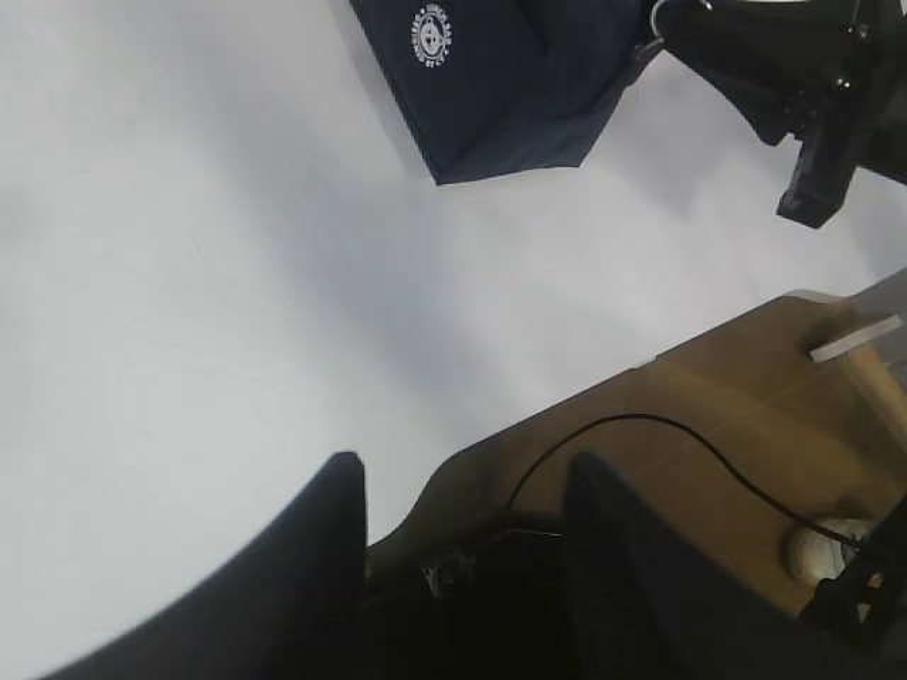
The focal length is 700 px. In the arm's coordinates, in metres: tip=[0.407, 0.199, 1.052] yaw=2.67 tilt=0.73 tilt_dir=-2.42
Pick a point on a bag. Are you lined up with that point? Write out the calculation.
Bag: at (508, 85)
Spot straight below the gripper: (286, 520)
Offset right in the image ≈ 0.090 m
Offset up in the image ≈ 0.233 m
Image right, in the arm's axes = (cos(yaw), sin(yaw)) = (cos(2.67), sin(2.67)) = (-0.891, 0.454)
Image up, in the arm's axes = (-sin(yaw), cos(yaw)) = (-0.454, -0.891)
Move = offset right × image right + offset up × image up = 0.090 × (-0.891, 0.454) + 0.233 × (-0.454, -0.891) = (-0.186, -0.167) m
Goal = tip + move = (0.407, 0.199) + (-0.186, -0.167) = (0.221, 0.032) m
Length of the move = √((-0.186)² + (-0.167)²) = 0.250 m
Lined up (within 0.02 m)? 0.250 ≥ 0.02, so no
